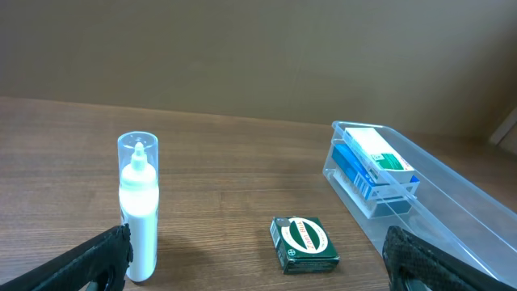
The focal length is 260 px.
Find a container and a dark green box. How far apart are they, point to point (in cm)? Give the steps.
Container: at (451, 214), depth ~ 37.2 cm
Dark green box: at (305, 250), depth ~ 28.6 cm
Difference across the image ~ 22.5 cm
Depth difference = 37.2 - 28.6 = 8.6 cm
Total distance = sqrt(difference across the image**2 + depth difference**2) = sqrt(22.5**2 + 8.6**2) = 24.1 cm
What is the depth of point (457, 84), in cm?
73.0
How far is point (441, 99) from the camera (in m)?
0.747
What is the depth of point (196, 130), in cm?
53.6
